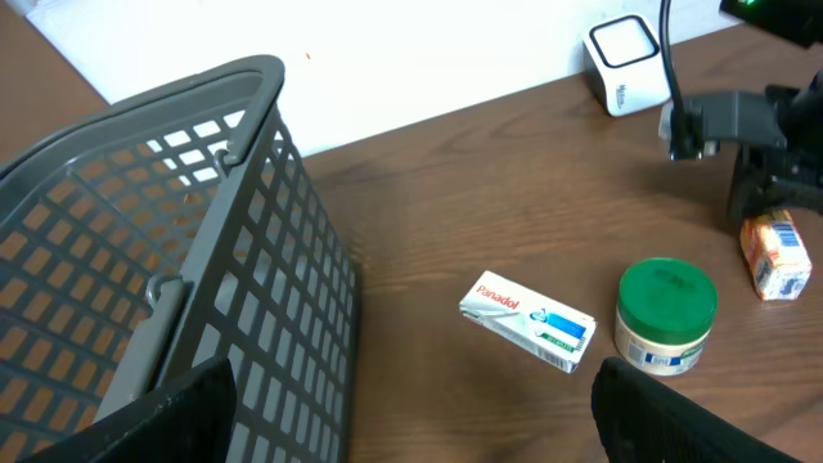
Which of the white barcode scanner @ (621, 44) or the white Panadol box @ (524, 315) is the shorter distance from the camera?
1: the white Panadol box
2: the white barcode scanner
Answer: 1: the white Panadol box
How much is the width of the white Panadol box @ (524, 315)?
1: 111 millimetres
2: 231 millimetres
3: 53 millimetres
Answer: 3: 53 millimetres
What's the span of the white Panadol box @ (524, 315) along its longest direction?
1: 121 millimetres
2: 199 millimetres
3: 539 millimetres
4: 327 millimetres
Answer: 1: 121 millimetres
